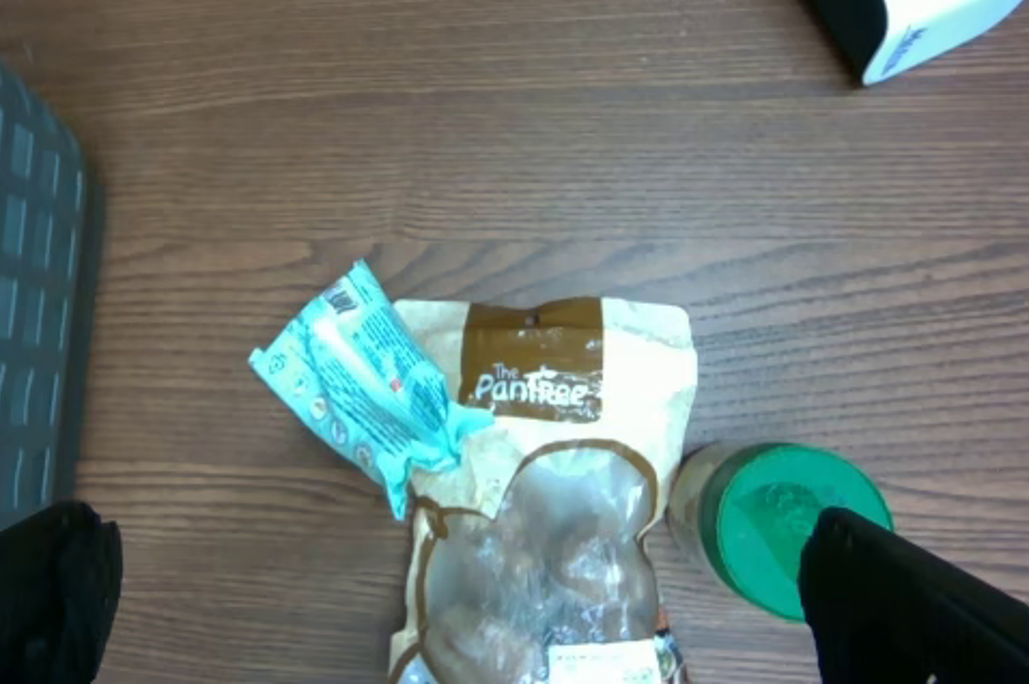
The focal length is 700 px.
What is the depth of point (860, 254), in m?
0.360
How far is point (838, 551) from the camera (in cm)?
8.5
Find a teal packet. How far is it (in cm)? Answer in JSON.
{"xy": [345, 368], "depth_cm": 33.5}
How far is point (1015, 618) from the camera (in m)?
0.066
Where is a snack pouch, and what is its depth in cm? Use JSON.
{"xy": [532, 588], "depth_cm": 31.3}
